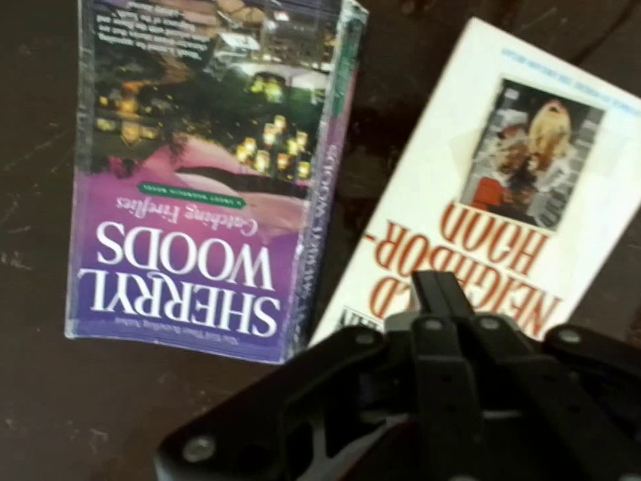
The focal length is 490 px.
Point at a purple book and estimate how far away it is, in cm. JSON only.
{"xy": [213, 109], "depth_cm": 20.9}
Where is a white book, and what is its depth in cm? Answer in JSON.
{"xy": [539, 151], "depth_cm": 21.9}
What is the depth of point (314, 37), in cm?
20.1
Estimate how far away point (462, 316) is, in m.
0.134
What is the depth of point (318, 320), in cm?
25.3
